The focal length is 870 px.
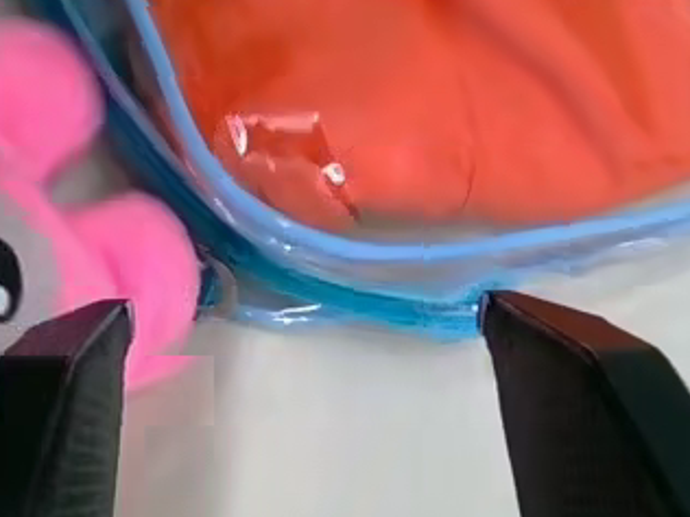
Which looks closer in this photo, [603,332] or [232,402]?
[603,332]

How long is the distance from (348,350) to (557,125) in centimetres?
7.2

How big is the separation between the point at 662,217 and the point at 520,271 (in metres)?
0.04

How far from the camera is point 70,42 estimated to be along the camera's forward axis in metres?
0.17

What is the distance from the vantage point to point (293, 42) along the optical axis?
17.8 centimetres

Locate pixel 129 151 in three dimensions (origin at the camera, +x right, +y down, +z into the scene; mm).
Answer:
(-44, -22, 175)

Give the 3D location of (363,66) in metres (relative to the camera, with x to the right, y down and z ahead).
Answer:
(0.004, -0.041, 0.183)

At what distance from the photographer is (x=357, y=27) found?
0.18 meters

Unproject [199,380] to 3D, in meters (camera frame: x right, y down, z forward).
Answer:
(-0.030, 0.025, 0.178)

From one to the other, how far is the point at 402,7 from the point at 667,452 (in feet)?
0.47

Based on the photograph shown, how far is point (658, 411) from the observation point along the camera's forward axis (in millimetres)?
71

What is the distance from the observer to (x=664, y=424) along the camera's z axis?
0.229 ft

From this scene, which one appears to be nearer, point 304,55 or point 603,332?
point 603,332

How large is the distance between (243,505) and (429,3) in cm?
11.7

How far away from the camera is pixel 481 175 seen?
0.629ft

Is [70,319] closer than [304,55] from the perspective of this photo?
Yes

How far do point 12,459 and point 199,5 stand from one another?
129 millimetres

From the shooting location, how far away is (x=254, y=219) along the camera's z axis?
0.16m

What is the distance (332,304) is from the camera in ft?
0.59

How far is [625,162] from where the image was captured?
211mm

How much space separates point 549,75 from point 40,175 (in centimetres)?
11.7
